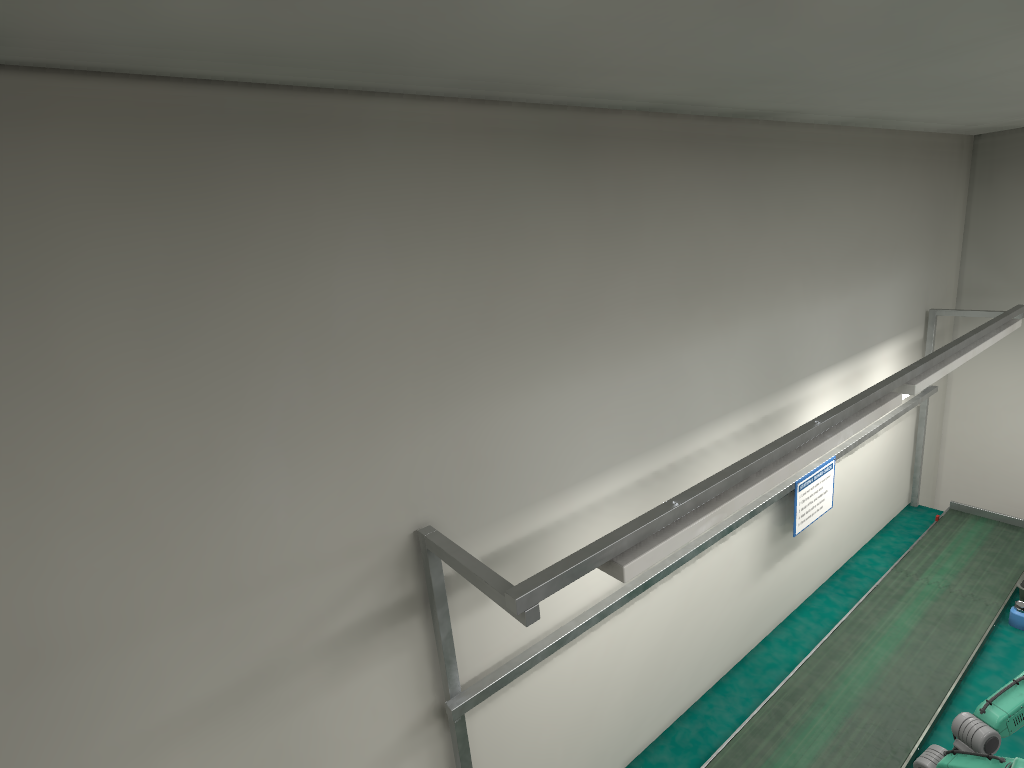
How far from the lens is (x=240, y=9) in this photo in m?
0.610

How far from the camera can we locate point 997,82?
1.494 m

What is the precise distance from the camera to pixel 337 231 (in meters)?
0.972

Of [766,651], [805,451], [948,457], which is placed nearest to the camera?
[805,451]

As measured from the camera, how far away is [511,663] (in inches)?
51.44

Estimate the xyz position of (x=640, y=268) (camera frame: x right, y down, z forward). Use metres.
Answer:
(0.344, -0.309, 1.467)

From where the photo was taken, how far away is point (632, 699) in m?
1.744

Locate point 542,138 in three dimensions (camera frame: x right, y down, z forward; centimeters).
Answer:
(6.7, -54.2, 121.1)

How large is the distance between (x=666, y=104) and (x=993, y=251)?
2.710 meters

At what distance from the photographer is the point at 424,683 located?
123.6cm

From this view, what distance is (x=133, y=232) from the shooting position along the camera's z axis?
79.7cm

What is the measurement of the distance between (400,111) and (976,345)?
2251 millimetres

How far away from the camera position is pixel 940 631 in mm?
2143

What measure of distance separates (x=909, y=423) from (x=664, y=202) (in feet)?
7.721

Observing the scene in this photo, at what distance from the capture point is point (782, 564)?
2255 millimetres

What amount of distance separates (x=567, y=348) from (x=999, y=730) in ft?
4.707

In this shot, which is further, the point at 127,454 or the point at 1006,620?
the point at 1006,620

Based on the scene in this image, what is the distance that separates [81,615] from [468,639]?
763 millimetres

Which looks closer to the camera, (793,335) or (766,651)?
(793,335)

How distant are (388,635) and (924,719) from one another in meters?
1.818

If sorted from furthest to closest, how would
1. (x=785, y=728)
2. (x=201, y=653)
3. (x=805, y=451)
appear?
(x=785, y=728) > (x=805, y=451) > (x=201, y=653)

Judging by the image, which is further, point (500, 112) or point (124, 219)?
point (500, 112)

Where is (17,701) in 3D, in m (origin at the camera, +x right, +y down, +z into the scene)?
(-0.718, 0.461, 0.796)
